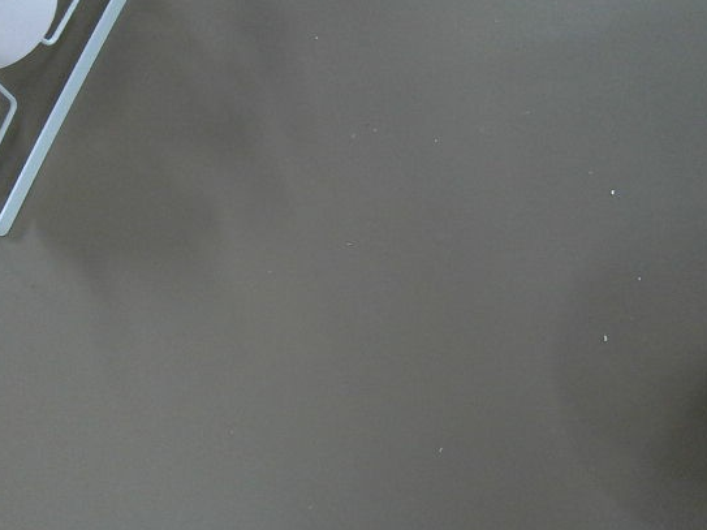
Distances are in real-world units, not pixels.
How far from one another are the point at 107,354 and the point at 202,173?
0.133m

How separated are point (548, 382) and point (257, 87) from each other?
27.6cm

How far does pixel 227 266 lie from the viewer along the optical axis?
1.308 ft

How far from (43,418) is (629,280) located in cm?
39.1

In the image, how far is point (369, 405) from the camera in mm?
387

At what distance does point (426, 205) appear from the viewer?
1.331 feet

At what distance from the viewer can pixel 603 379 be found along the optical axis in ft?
1.283

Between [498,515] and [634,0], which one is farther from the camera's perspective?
[634,0]

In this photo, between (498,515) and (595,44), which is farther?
(595,44)

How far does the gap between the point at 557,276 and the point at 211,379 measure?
23.6 centimetres

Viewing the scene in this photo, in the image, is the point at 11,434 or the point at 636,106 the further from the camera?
the point at 636,106

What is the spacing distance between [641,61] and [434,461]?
0.307 metres

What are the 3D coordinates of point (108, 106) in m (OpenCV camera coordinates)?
(-0.165, -0.107, 0.413)

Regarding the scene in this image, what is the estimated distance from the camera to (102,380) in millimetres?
388

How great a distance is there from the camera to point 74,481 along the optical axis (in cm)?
37.9

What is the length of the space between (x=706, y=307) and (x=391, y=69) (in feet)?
0.868

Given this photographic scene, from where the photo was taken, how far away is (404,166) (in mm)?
409

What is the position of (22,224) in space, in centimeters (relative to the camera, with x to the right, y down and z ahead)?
(-21.7, -2.6, 40.1)

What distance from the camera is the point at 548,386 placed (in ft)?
1.281

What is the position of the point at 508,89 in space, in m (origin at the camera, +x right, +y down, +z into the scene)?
(0.106, -0.120, 0.417)

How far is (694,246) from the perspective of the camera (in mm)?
403
